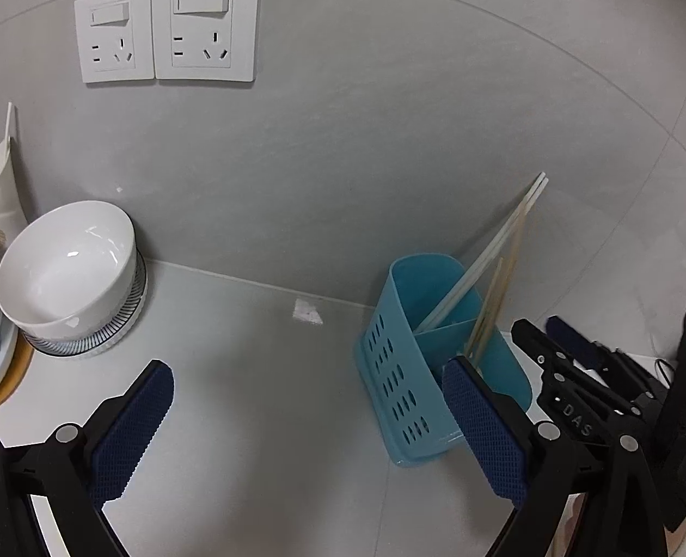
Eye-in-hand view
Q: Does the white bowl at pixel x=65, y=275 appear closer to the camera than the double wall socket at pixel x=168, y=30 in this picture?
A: no
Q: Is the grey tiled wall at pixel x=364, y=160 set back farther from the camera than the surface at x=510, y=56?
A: yes
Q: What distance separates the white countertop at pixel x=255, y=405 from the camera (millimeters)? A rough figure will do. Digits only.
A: 298
